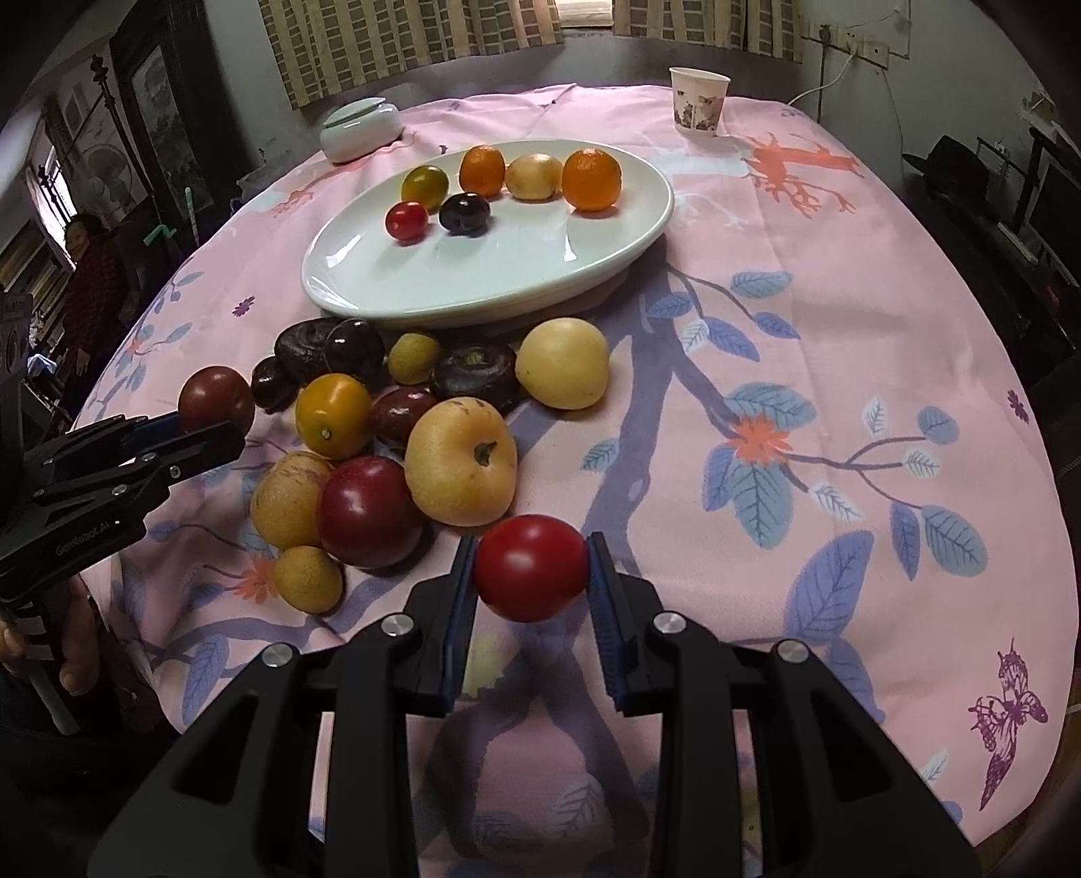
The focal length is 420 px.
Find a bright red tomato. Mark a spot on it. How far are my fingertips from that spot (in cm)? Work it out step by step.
Where the fingertips would meet: at (538, 556), depth ≈ 12.9 cm
Bright red tomato: at (531, 565), depth ≈ 10.4 cm
Forward = object depth - fingertip depth = 10.4 - 12.9 = -2.5 cm
Right of the fingertips ≈ -0.2 cm
Down from the fingertips ≈ -0.4 cm
Total distance = √(forward² + right² + down²) = √((-2.5)² + (-0.2)² + (-0.4)²) = 2.5 cm
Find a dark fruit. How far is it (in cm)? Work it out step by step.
Position in the image: (478, 370)
Edge pixels: (434, 363), (518, 381)
Apparent span = √((518 - 434)² + (381 - 363)²) = 86 px
True span ≈ 3.8 cm
Distance = focal length × true span / apparent span = 420 × 3.8 / 86 = 18.6 cm
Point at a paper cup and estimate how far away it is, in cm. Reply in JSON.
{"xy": [700, 108], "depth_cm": 32.8}
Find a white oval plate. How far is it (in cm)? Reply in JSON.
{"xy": [538, 254], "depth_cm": 23.7}
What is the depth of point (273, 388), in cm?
19.6
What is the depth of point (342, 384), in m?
0.160
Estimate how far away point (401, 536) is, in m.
0.136
